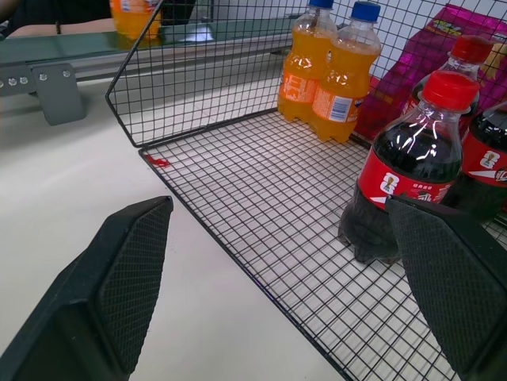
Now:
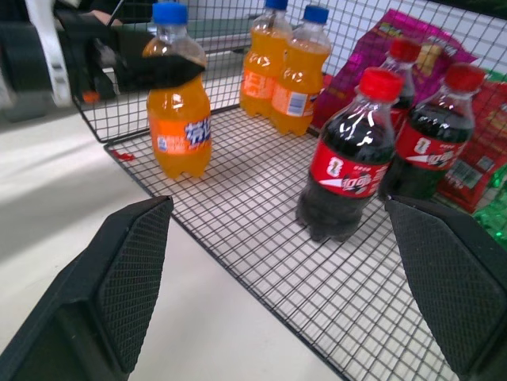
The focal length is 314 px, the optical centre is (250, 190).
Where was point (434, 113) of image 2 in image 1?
[505, 121]
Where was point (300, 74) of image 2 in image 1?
[345, 76]
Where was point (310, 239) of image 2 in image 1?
[354, 259]
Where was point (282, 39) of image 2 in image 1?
[327, 39]
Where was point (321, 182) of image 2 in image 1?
[372, 199]
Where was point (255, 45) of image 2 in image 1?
[296, 46]
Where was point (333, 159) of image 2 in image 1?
[388, 174]
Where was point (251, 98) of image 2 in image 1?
[290, 102]
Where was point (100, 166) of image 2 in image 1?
[135, 171]
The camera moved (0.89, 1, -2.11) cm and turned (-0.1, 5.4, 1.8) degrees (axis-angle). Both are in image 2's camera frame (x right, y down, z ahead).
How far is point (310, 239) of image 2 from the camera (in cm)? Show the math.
Match in image 1: (354, 259)
Lens distortion: small
With the camera's turn undone = (354, 259) rotated by (0.1, -5.4, -1.8) degrees = (324, 254)
Parallax in y = 254 - 239 = 15 px
Pixels from centre = 254 - 190 = 64 px
Depth = (focal length × move down - pixels from centre × move ahead) / parallax = (314 × 1 - 64 × (-2.11)) / 15 = (314 - (-135.04)) / 15 = 449.04 / 15 = 29.9 cm
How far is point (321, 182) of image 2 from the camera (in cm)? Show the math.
Match in image 1: (372, 199)
Lens distortion: small
With the camera's turn undone = (372, 199) rotated by (0.1, -5.4, -1.8) degrees = (339, 195)
Parallax in x = 339 - 321 = 18 px
Pixels from centre = 339 - 250 = 89 px
Depth = (focal length × move right - pixels from centre × move ahead) / parallax = (314 × 0.89 - 89 × (-2.11)) / 18 = (279.46 - (-187.79)) / 18 = 467.25 / 18 = 26.0 cm
